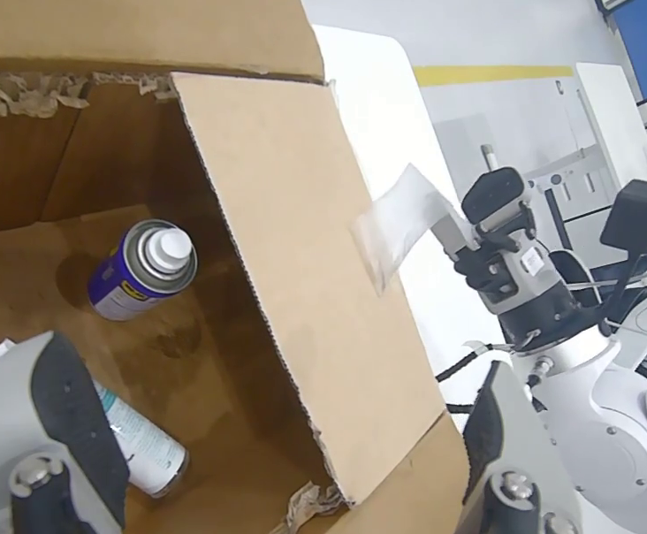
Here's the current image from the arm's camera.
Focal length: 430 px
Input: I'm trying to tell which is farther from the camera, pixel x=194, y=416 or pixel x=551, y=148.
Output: Pixel x=551, y=148
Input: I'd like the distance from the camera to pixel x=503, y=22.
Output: 3143 millimetres
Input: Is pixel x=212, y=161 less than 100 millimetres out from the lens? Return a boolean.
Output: False
